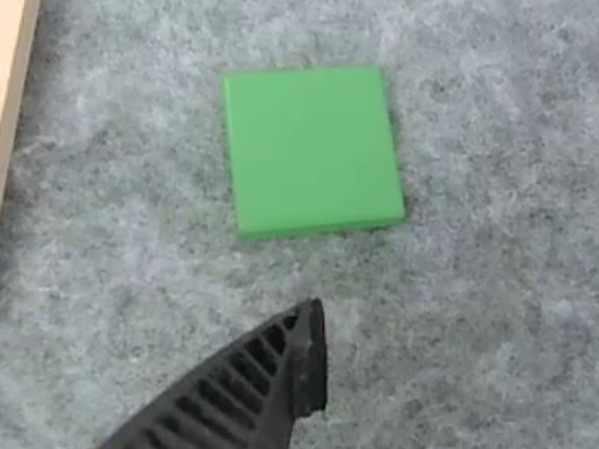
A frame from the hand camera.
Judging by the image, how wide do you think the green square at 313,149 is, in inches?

1.4

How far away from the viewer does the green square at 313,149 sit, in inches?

6.2

